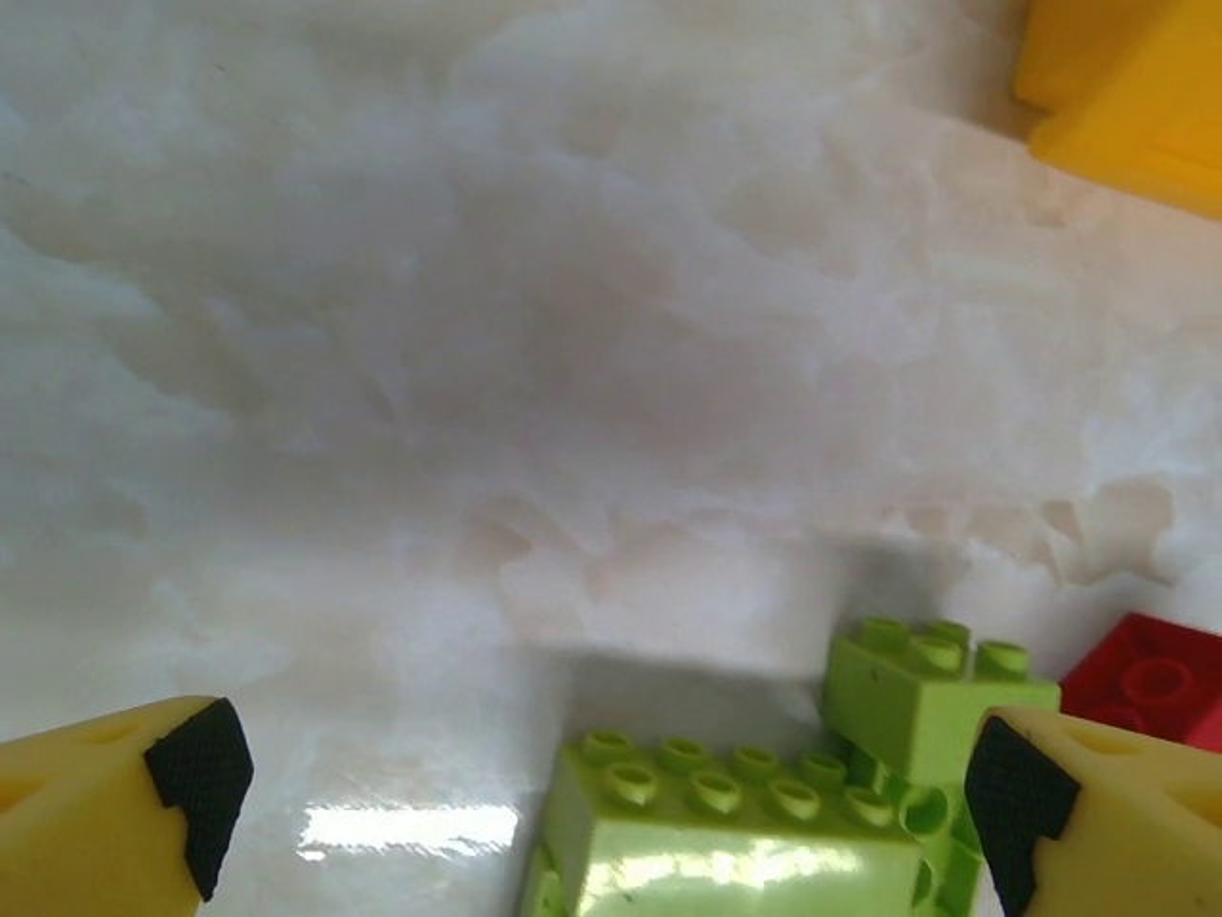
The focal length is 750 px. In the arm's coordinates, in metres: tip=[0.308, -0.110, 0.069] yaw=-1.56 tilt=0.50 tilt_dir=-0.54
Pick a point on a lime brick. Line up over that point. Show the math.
Lime brick: pixel (726, 841)
Going straight down, the gripper lands at: (524, 628)
Offset right in the picture ≈ 0.031 m
Offset up in the picture ≈ -0.033 m
Picture right, in the arm's axes = (cos(yaw), sin(yaw)) = (cos(-1.56), sin(-1.56)) = (0.011, -1.000)
Picture up, in the arm's axes = (-sin(yaw), cos(yaw)) = (1.000, 0.011)
Move = offset right × picture right + offset up × picture up = 0.031 × (0.011, -1.000) + (-0.033) × (1.000, 0.011) = (-0.033, -0.031) m
Target = tip + move = (0.308, -0.110) + (-0.033, -0.031) = (0.275, -0.141) m
Distance to move = √((-0.033)² + (-0.031)²) = 0.045 m
Lined up already (within 0.02 m)? 0.045 ≥ 0.02, so no
